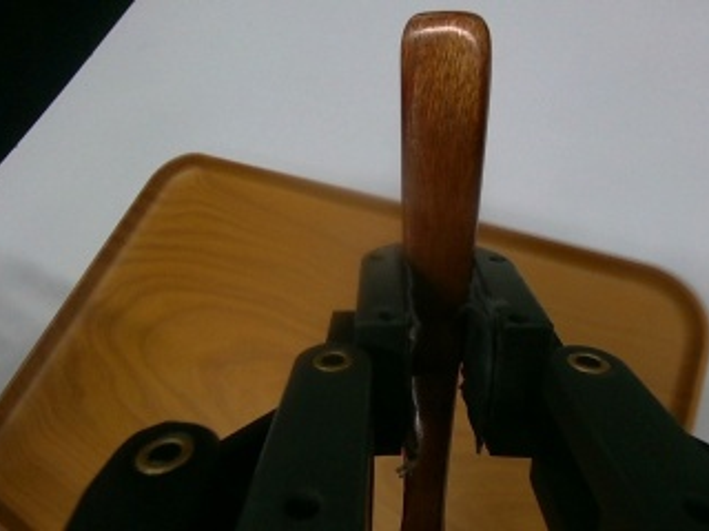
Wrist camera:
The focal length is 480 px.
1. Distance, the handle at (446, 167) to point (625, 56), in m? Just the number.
0.305
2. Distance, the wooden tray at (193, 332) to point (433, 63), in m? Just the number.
0.283
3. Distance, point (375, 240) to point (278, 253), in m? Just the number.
0.068
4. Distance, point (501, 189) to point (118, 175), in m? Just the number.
0.316
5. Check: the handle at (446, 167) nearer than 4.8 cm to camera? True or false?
false
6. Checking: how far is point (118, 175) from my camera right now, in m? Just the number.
0.417
